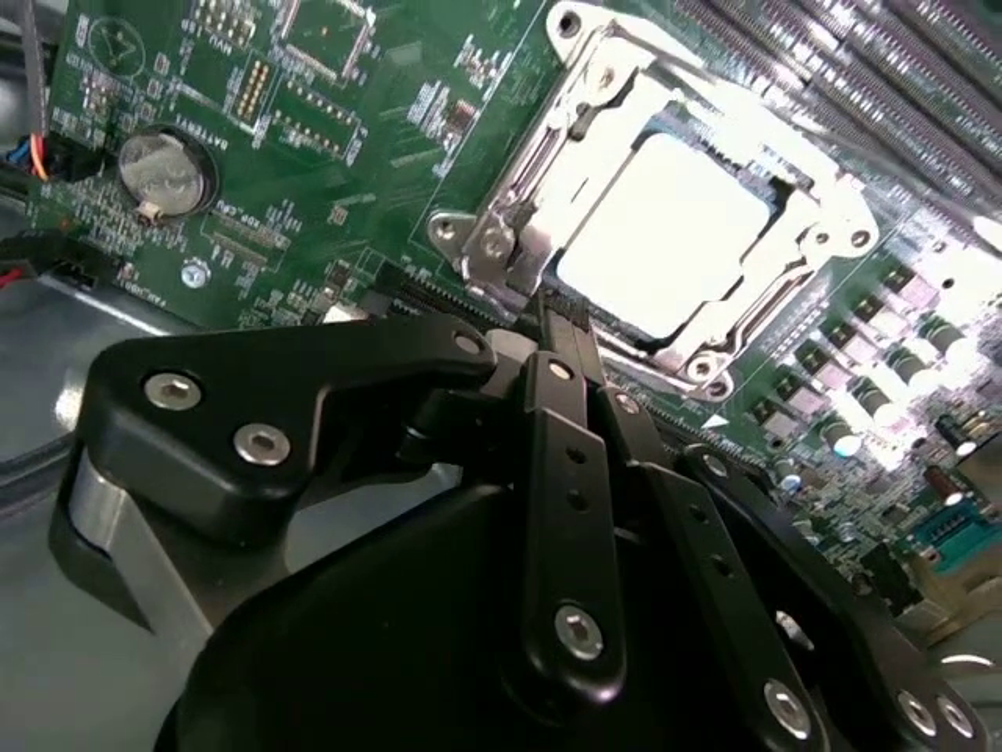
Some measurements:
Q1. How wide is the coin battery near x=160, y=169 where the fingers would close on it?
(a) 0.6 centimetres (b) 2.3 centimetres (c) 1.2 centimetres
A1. b

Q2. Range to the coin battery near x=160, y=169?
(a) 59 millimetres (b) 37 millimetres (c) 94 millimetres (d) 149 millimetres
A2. d

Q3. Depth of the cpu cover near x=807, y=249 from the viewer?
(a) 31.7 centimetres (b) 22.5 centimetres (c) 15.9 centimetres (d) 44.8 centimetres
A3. c

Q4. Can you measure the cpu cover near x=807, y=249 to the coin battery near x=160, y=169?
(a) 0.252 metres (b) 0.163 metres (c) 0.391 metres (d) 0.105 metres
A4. b

